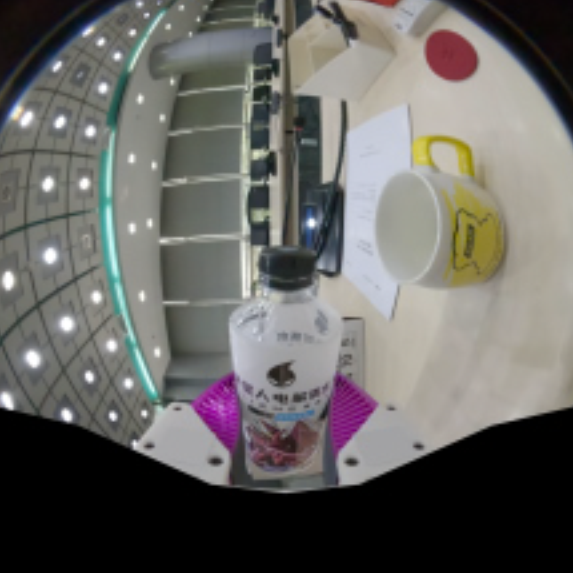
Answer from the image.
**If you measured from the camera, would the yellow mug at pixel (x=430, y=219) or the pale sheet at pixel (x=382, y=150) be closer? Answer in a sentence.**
The yellow mug is closest.

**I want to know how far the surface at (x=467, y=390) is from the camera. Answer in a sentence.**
That's 0.5 feet.

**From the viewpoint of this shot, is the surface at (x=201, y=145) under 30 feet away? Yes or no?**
Yes.

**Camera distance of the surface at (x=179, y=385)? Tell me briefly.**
14.0 feet or so.

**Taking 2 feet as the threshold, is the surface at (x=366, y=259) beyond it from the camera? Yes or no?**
No.

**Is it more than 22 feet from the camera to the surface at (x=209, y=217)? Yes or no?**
No.

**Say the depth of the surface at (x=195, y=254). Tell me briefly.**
Depth: 16.0 feet.

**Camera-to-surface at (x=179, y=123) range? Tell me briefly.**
About 13.8 feet from the camera.

